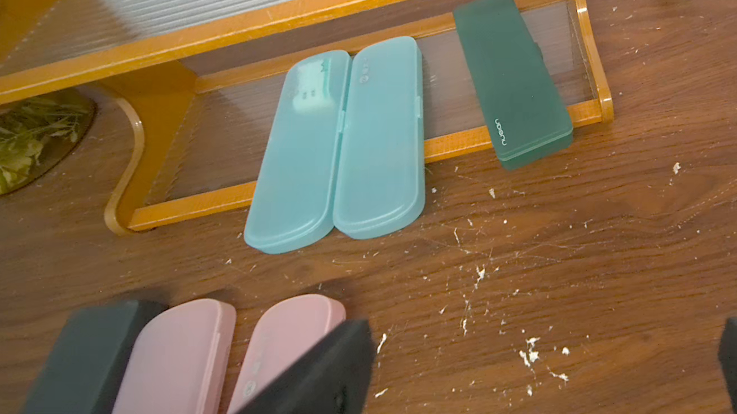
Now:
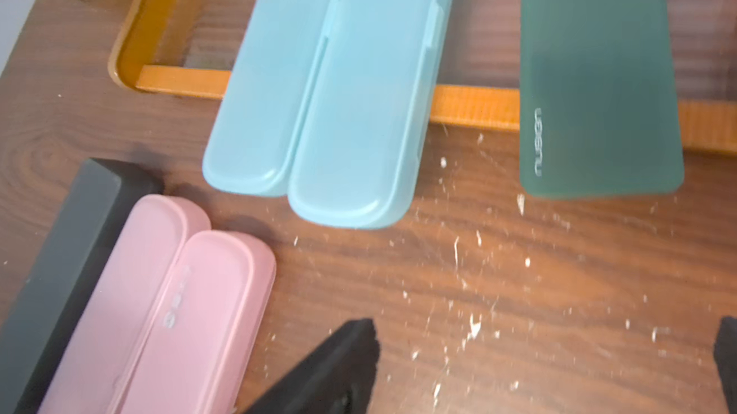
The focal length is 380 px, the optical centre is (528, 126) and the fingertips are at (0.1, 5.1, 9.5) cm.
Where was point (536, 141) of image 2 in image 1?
[499, 132]
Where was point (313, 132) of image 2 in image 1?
[346, 183]
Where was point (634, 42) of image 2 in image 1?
[534, 80]
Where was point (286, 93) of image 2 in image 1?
[315, 171]
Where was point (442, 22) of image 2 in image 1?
[422, 105]
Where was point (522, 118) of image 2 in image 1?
[489, 127]
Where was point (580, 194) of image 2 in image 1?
[529, 150]
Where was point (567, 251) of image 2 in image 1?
[526, 206]
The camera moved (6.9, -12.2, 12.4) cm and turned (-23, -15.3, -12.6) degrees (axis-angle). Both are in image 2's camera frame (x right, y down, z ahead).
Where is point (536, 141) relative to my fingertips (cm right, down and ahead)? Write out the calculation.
Match in image 1: (499, 132)
Lens distortion: small
Without the rotation = (499, 132) rotated by (23, 15.3, 12.6) degrees = (621, -24)
Disparity in y = -24 − 141 = -165 px
Pixels from centre = -24 − 126 = -150 px
Depth = (focal length × move down − pixels from centre × move ahead) ÷ disparity = (380 × (-12.2) − (-150) × 12.4) ÷ (-165) = (-4636 − (-1860)) ÷ (-165) = -2776 ÷ (-165) = 16.8 cm
Right of the camera = (x − centre x) × depth ÷ focal length = (536 − 528) × 16.8 ÷ 380 = 0.4 cm
Down from the camera = (y − centre y) × depth ÷ focal length = (141 − 126) × 16.8 ÷ 380 = 0.7 cm
From the fingertips = (right, down, depth) − fingertips = (0.4, 0.7, 16.8) − (0.1, 5.1, 9.5) = (0.3, -4.4, 7.3) cm
Would closing now pinch that exact spot? no
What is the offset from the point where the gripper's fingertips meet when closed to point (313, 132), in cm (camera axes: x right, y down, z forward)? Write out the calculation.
Match in image 1: (346, 183)
Lens distortion: small
Without the rotation = (346, 183) rotated by (23, 15.3, 12.6) degrees = (464, 1)
Disparity in x = 464 − 313 = 151 px
Pixels from centre = 464 − 528 = -64 px
Depth = (focal length × move right − pixels from centre × move ahead) ÷ disparity = (380 × 6.9 − (-64) × 12.4) ÷ 151 = (2622 − (-793.6)) ÷ 151 = 3415.6 ÷ 151 = 22.6 cm
Right of the camera = (x − centre x) × depth ÷ focal length = (313 − 528) × 22.6 ÷ 380 = -12.8 cm
Down from the camera = (y − centre y) × depth ÷ focal length = (132 − 126) × 22.6 ÷ 380 = 0.4 cm
From the fingertips = (right, down, depth) − fingertips = (-12.8, 0.4, 22.6) − (0.1, 5.1, 9.5) = (-12.9, -4.7, 13.1) cm
Would closing now pinch that exact spot? no
